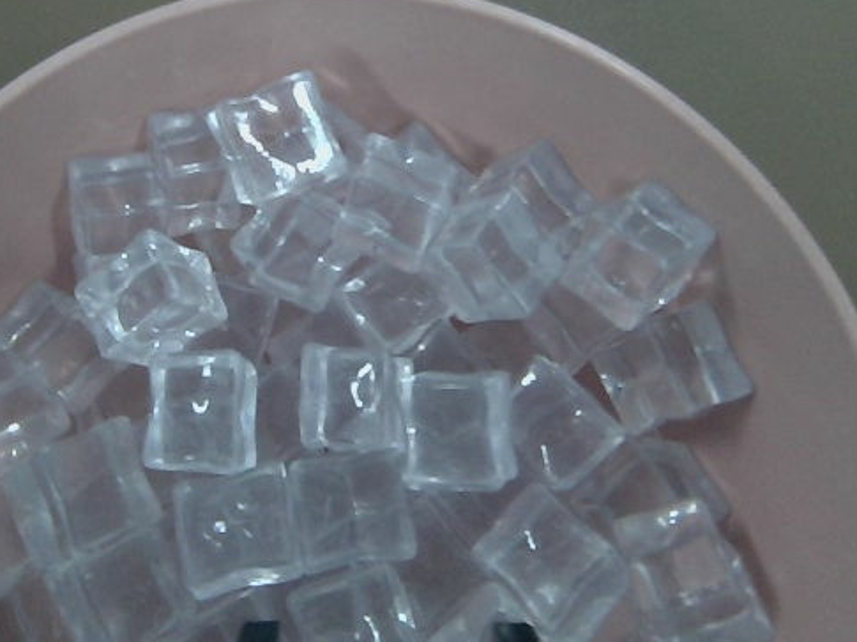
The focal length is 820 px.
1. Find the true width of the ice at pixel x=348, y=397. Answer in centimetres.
2.1 centimetres
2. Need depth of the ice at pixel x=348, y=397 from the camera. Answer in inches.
7.1 inches
